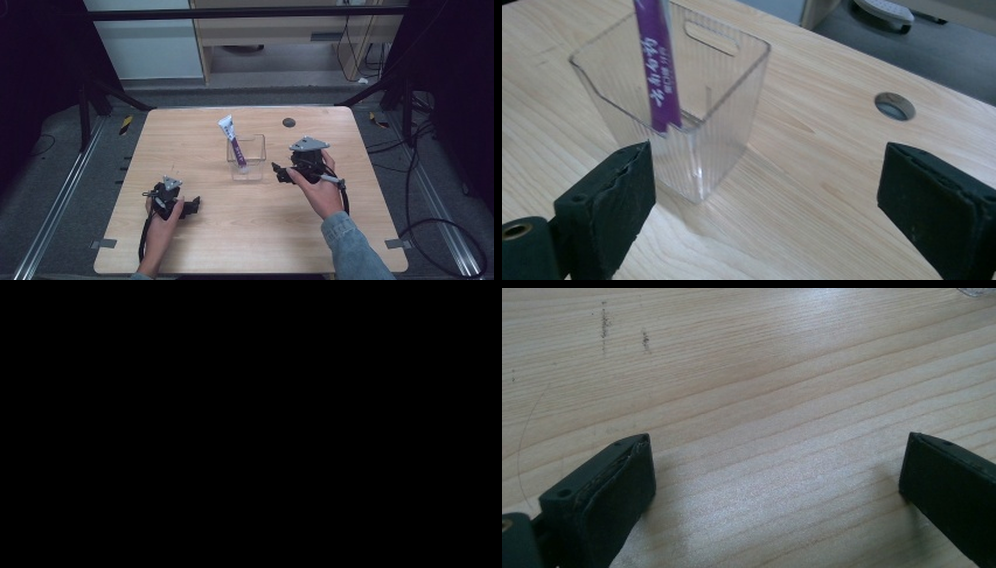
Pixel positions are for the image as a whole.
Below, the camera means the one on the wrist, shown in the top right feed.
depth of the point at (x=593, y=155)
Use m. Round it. I'd say 0.26 m.
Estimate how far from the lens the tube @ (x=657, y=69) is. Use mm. Roughly 206 mm.
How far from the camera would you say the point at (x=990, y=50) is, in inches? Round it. It's 61 in away.
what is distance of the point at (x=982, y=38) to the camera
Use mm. Its depth is about 1623 mm.
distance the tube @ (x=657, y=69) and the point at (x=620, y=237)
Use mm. 161 mm
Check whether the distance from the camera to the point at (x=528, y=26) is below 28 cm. no
